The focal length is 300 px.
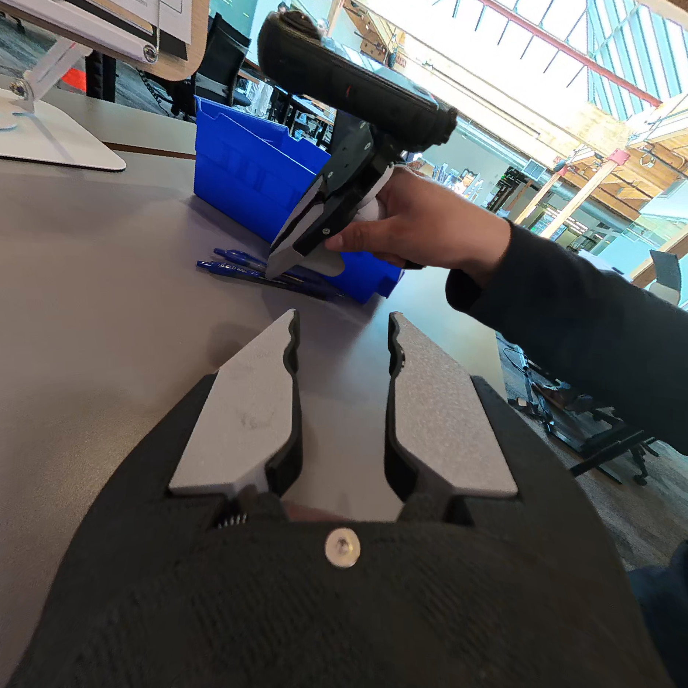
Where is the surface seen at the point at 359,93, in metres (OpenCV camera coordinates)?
(0.009, -0.149, 0.175)

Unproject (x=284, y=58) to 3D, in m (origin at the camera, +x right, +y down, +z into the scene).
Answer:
(-0.032, -0.157, 0.162)

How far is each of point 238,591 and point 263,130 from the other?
54.4 cm

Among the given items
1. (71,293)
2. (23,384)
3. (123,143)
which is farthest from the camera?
(123,143)

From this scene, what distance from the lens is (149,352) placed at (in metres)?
0.188

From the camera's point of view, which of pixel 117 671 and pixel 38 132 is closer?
pixel 117 671

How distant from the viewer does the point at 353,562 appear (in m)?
0.049

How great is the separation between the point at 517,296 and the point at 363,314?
0.170 metres

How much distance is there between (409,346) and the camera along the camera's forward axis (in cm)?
10.6

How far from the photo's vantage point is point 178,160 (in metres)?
0.442

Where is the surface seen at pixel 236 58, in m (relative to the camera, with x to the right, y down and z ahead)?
(-0.862, -2.308, 2.382)

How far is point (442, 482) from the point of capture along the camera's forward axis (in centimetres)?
6.4

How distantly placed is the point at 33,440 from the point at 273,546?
0.484ft

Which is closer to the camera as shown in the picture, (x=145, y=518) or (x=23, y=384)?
(x=145, y=518)

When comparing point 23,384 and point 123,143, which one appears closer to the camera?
point 23,384

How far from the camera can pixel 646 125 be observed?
4.704 m

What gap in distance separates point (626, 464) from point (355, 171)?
314.0 cm

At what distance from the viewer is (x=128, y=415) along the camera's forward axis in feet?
0.511

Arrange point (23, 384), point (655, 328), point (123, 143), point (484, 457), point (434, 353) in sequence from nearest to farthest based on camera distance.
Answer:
point (484, 457)
point (434, 353)
point (23, 384)
point (655, 328)
point (123, 143)

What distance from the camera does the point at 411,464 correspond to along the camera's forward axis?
0.068 meters

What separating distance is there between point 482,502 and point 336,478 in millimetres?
138

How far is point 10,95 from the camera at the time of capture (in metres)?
0.329

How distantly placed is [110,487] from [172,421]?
1.8 centimetres
